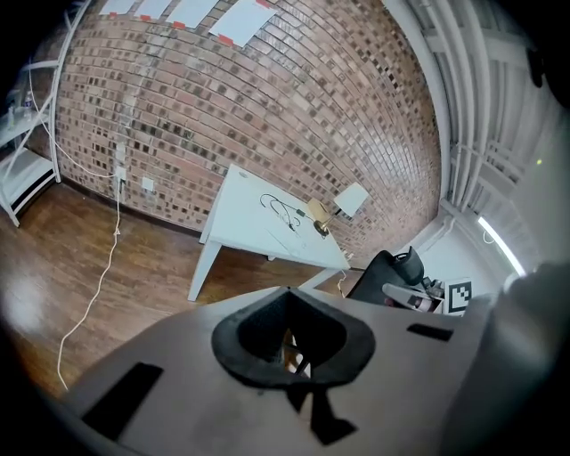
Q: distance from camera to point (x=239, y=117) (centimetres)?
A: Maybe 60.2 cm.
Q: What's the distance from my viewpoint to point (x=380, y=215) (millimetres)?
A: Looks like 1569 mm.
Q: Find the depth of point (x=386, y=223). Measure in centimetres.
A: It's roughly 174.3 cm from the lens.
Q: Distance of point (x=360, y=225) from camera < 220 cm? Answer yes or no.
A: yes
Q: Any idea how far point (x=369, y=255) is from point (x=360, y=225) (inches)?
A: 49.9 in or so.
